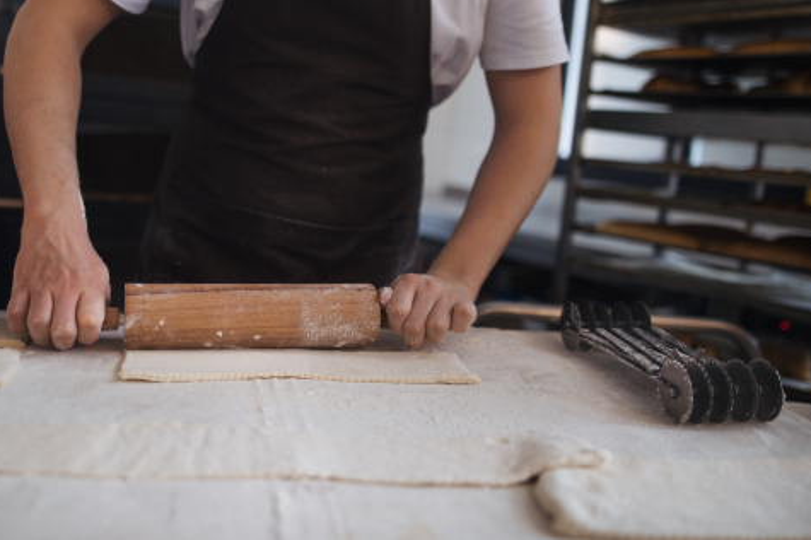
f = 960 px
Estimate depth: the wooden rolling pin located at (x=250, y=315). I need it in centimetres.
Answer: 92
